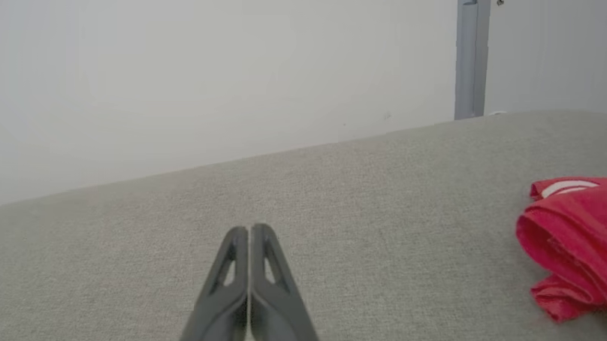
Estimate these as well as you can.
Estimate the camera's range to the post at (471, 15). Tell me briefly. The camera is 61.9 cm from the post at (471, 15).
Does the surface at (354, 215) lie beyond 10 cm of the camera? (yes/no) Yes.
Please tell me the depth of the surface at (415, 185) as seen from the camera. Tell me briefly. Approximately 33.8 cm.
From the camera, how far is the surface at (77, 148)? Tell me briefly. It's roughly 61.5 cm from the lens.
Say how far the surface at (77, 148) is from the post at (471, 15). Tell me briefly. ~69.5 cm
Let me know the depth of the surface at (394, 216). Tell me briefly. 30.7 cm from the camera.
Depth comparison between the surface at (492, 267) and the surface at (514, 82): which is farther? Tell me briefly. The surface at (514, 82), it's more distant.
